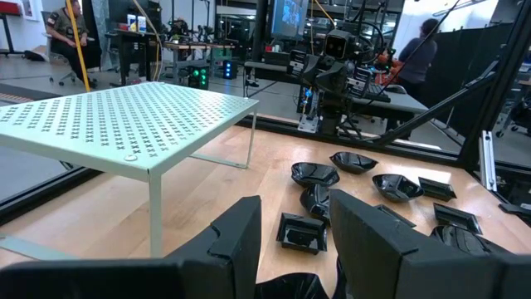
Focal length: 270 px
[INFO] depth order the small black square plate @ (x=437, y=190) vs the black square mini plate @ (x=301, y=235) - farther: the small black square plate
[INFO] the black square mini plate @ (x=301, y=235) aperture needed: 6.0 cm
